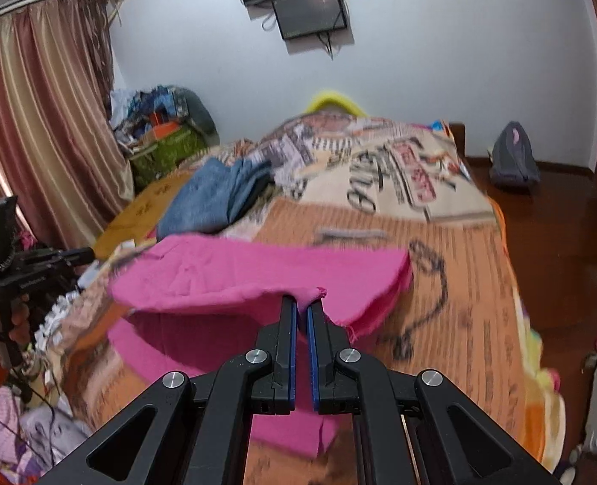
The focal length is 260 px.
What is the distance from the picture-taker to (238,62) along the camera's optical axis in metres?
1.422

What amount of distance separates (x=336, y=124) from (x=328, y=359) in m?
0.853

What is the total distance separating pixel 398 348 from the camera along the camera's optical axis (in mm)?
242

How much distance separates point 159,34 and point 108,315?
6.780ft

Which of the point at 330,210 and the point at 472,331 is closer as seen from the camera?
the point at 472,331

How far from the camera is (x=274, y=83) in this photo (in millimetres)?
1481

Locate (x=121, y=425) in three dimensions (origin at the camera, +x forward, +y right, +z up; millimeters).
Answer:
(45, -47, -49)

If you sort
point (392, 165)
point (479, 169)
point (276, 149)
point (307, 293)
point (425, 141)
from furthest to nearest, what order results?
1. point (479, 169)
2. point (276, 149)
3. point (425, 141)
4. point (392, 165)
5. point (307, 293)

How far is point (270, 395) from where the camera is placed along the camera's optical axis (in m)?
0.067

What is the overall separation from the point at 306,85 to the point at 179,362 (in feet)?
5.443

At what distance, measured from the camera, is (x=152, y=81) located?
1601 mm

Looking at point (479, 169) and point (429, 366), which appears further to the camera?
point (479, 169)

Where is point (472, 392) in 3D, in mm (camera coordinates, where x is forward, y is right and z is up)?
(188, 173, -149)

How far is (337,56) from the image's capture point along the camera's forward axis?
50.17 inches

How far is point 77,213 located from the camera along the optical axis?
1.290 meters

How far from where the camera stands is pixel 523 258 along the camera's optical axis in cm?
84.7

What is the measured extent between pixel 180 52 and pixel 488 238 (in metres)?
2.092

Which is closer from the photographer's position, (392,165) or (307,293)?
(307,293)

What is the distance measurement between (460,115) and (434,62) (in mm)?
364

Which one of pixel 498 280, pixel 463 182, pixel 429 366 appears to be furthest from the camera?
pixel 463 182

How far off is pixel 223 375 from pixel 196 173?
68.3cm

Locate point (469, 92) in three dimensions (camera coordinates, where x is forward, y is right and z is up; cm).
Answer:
(115.7, 103.5, 90.2)

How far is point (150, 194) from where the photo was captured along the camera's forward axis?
1009 mm
